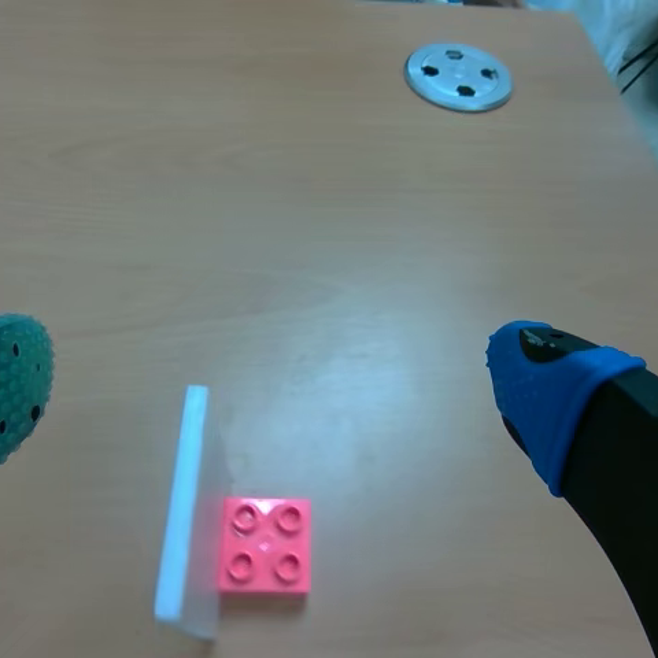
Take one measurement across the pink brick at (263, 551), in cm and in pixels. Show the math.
Actual size ≈ 3.4 cm
Endpoints: (262, 595), (266, 498)
Apparent size = √((266 - 262)² + (595 - 498)²) = 97 px
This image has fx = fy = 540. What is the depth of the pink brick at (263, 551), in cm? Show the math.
Distance from the camera = focal length · actual size / apparent size = 540 · 3.4 / 97 = 18.9 cm
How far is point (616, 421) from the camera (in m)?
0.079
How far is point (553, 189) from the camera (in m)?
0.325
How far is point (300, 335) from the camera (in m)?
0.259
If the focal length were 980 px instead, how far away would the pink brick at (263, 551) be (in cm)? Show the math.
Distance from the camera = focal length · actual size / apparent size = 980 · 3.4 / 97 = 34.4 cm
